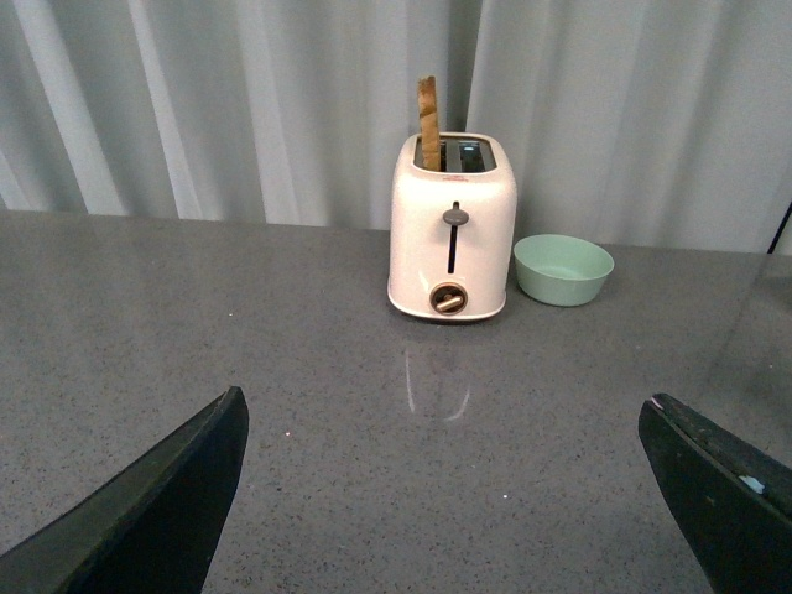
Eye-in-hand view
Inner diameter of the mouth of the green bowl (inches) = 4.5
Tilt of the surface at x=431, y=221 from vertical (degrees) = 4
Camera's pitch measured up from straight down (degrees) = 59
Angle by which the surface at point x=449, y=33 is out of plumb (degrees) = 3
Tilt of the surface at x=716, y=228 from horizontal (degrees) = 86
